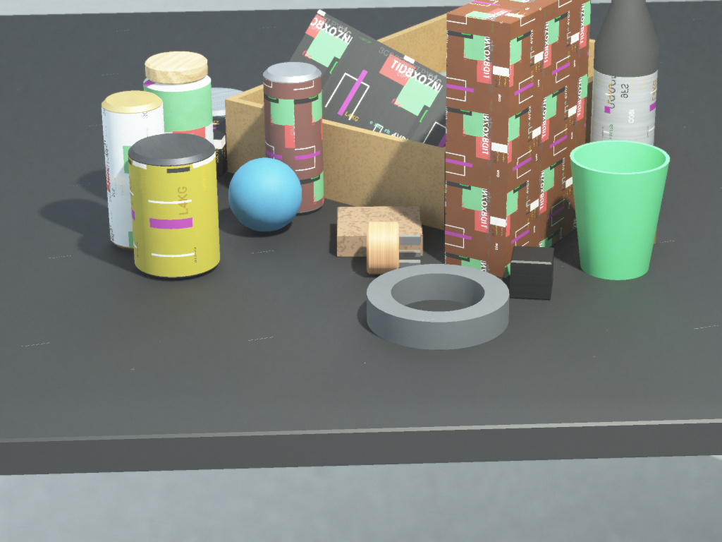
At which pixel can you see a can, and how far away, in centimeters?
(174, 206), 157.0 centimeters

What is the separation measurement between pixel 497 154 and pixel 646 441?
309 millimetres

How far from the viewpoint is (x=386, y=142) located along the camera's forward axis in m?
1.706

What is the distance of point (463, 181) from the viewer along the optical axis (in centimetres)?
158.5

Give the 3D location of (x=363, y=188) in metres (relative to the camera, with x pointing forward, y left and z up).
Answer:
(1.742, -0.002, 0.076)

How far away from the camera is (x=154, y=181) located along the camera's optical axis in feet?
5.126

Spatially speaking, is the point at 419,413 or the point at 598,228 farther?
the point at 598,228

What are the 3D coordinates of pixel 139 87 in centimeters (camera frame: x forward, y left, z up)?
(209.4, 24.7, 20.5)

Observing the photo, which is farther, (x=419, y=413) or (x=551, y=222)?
(x=551, y=222)

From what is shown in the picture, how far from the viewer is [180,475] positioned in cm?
287.2

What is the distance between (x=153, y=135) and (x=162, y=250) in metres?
0.102

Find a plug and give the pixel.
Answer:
(388, 248)

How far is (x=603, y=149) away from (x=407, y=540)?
3.909 feet

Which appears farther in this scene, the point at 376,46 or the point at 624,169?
the point at 376,46

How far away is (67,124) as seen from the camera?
1.981 meters

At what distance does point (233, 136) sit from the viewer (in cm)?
182.4

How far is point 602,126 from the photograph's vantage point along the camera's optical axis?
5.781 ft

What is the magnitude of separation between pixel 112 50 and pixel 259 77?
0.213 m

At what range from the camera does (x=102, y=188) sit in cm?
180.6
